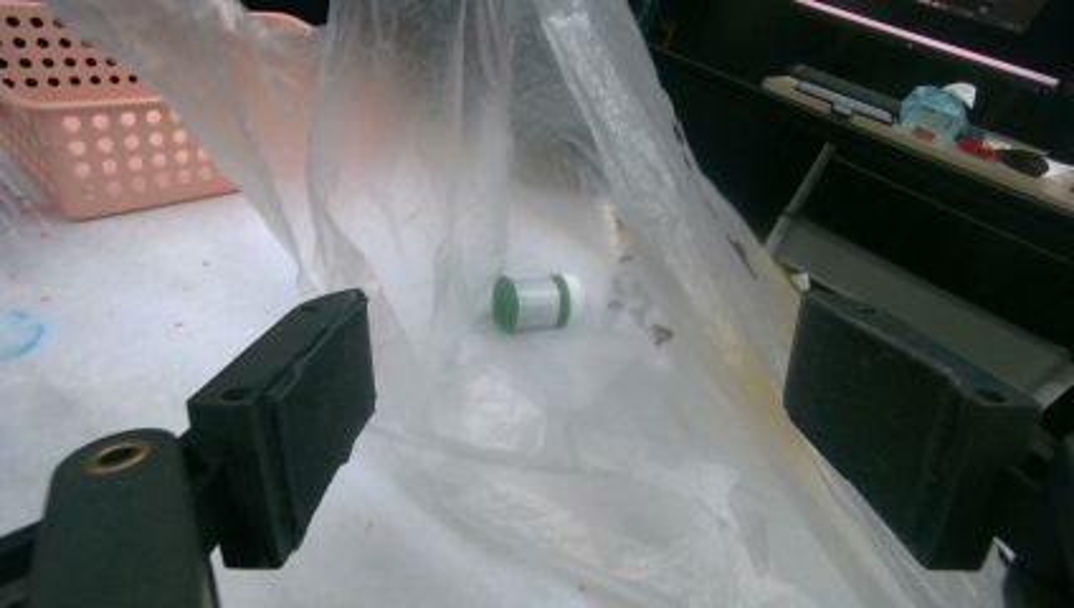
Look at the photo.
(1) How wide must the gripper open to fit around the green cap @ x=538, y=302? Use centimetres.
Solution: Roughly 3.5 centimetres
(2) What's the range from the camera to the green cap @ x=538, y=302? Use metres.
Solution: Roughly 0.372 metres
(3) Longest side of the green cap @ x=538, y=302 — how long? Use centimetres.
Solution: Roughly 6.1 centimetres
